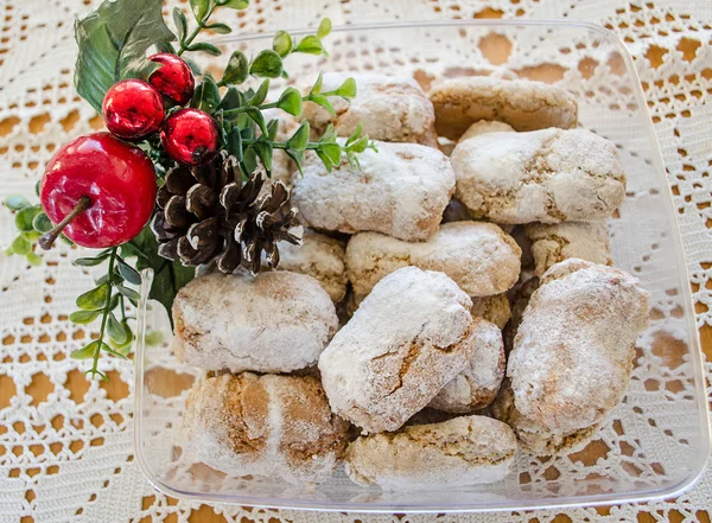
Between the pine cone at (222, 217) and the clear plastic tray at (639, 248), the lens is nearest to the pine cone.
The overall length of the cookie at (571, 356) works out to 3 inches.
The distance separating the cookie at (571, 356) and the clear plastic tray at (639, 248) is roughly 4 inches.
